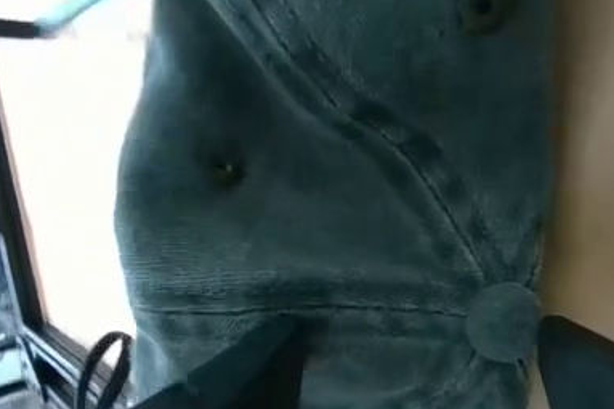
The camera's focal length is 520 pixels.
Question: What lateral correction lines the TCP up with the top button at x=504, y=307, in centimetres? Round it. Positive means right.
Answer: 2

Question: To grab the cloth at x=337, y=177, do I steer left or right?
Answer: left

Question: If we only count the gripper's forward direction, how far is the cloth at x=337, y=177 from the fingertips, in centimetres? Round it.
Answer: 1

